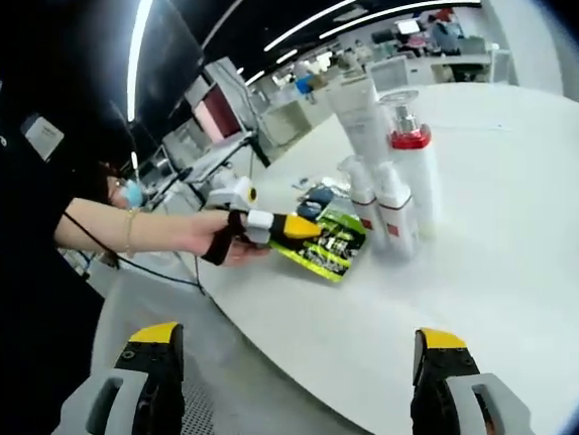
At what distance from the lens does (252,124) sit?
75.4cm

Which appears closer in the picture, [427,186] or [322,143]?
[427,186]

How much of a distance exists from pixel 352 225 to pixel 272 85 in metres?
5.209

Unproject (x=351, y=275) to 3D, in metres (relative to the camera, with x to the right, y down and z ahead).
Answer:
(0.076, 0.070, 0.246)

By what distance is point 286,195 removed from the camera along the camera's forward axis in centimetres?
49.8

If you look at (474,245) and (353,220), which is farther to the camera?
(353,220)

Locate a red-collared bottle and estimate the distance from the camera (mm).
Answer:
(410, 146), 164 mm

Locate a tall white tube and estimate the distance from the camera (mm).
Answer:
(359,116), 186 mm

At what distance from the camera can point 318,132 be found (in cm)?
78.7

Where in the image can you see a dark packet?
[314, 197]

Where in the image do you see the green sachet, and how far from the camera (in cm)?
(327, 244), 27.4 cm

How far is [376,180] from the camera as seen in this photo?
176 mm

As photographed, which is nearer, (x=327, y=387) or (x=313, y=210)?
(x=327, y=387)

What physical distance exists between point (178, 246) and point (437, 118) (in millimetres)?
673

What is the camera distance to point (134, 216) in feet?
0.897

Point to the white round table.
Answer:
(520, 283)

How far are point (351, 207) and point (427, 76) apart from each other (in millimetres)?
2328

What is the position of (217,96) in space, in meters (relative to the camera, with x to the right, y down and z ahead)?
(-0.270, -0.459, 0.676)

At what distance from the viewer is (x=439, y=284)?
173 mm

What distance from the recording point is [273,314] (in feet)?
0.845

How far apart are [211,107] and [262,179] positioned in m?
0.417

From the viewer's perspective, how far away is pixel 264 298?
288 millimetres
